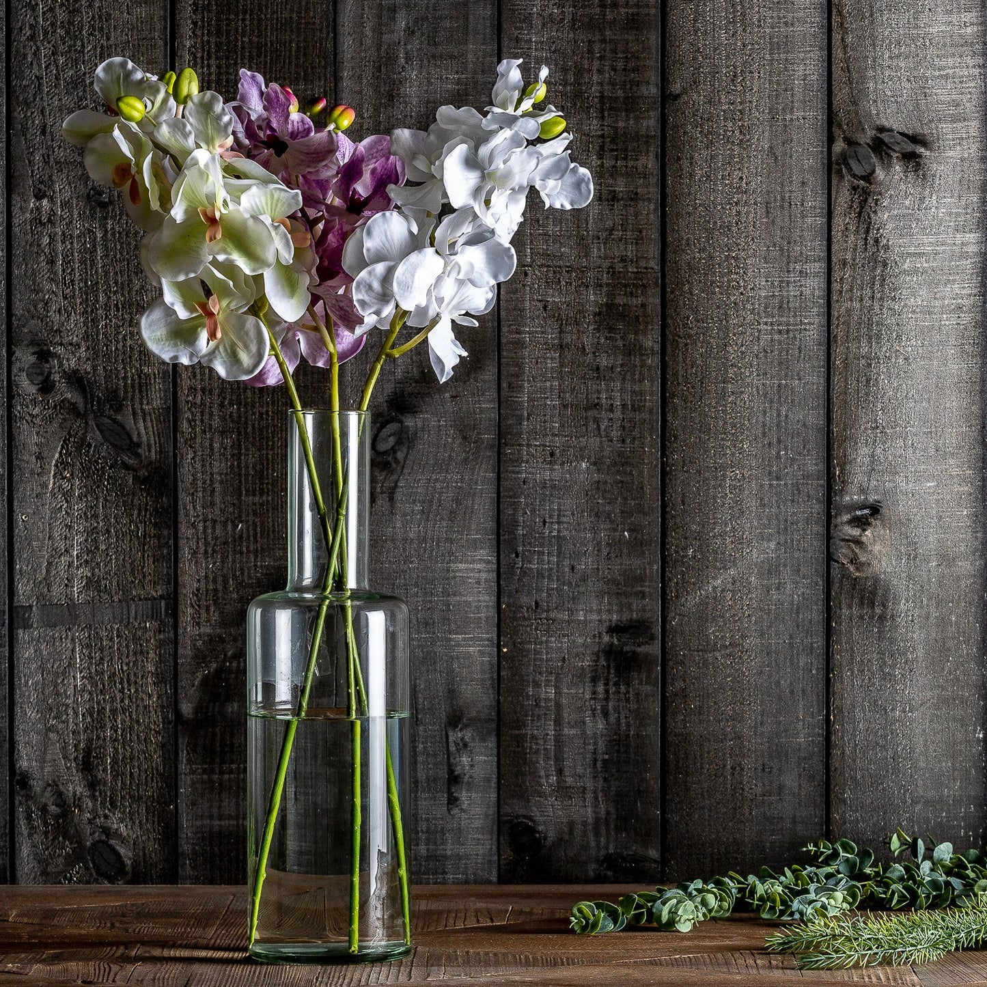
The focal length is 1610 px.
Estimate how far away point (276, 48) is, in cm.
119.1
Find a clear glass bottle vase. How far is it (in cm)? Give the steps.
Position in the image: (326, 723)
Endpoints: (322, 410), (330, 960)
Size in the image = sqrt((330 - 322)^2 + (960 - 410)^2) = 550 px
Real size: about 34.0 cm
Distance from the camera = focal length * real size / size in the image = 1610 * 34.0 / 550 = 99.5 cm
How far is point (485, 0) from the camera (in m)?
1.20
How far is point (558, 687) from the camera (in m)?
1.20
